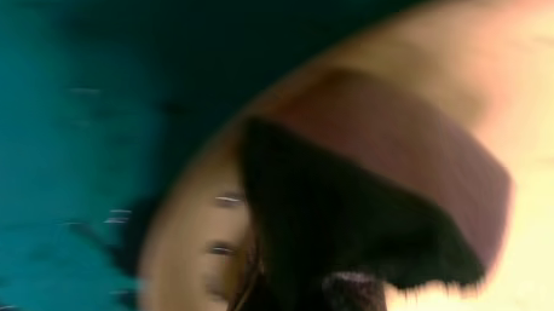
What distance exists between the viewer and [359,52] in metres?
0.080

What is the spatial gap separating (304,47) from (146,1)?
1.29 inches

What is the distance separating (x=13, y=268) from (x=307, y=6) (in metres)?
0.121

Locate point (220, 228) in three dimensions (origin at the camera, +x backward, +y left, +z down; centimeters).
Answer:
(-10.7, 1.5, 2.0)

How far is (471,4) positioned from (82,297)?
0.461 ft

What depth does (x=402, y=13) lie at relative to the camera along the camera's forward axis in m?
0.076

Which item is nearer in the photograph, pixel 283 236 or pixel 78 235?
pixel 283 236

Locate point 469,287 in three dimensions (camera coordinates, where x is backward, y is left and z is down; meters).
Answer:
(-0.119, -0.059, 0.041)

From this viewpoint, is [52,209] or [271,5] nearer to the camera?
[271,5]

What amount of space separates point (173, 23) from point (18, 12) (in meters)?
0.031

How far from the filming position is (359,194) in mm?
79

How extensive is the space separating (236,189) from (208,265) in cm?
2.9

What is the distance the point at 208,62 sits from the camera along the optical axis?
0.084 meters

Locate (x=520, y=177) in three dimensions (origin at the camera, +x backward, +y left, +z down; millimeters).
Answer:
(-95, -60, 5)

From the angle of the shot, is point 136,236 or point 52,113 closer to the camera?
point 52,113

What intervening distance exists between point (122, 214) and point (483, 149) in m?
0.095

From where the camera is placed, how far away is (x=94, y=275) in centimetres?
12.6

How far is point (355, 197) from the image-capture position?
78 millimetres

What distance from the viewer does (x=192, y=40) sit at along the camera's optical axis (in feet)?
0.270

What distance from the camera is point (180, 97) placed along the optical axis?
0.292 feet

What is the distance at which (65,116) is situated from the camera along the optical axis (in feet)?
0.304
